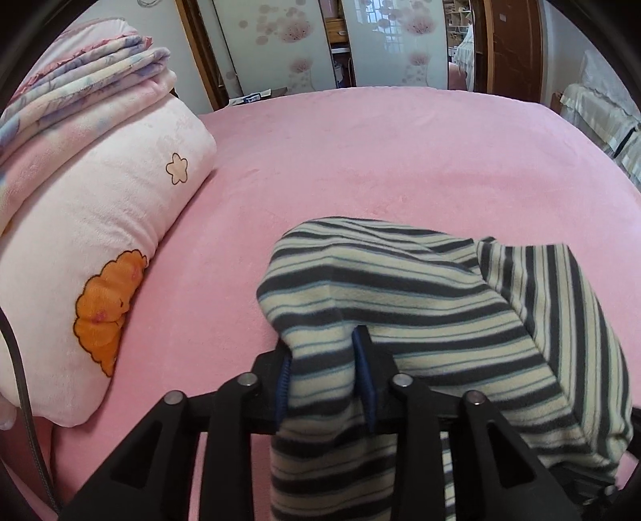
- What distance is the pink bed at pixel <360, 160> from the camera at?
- 423 mm
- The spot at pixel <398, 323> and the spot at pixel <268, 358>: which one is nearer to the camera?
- The spot at pixel <268, 358>
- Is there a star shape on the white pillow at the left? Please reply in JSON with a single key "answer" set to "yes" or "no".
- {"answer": "yes"}
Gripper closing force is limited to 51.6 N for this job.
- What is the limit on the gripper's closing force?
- 51.6 N
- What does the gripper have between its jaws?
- The gripper is holding a piece of striped fabric that looks like a garment.
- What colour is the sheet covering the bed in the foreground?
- The sheet is pink.
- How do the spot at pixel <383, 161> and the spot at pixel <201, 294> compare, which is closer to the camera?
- The spot at pixel <201, 294>
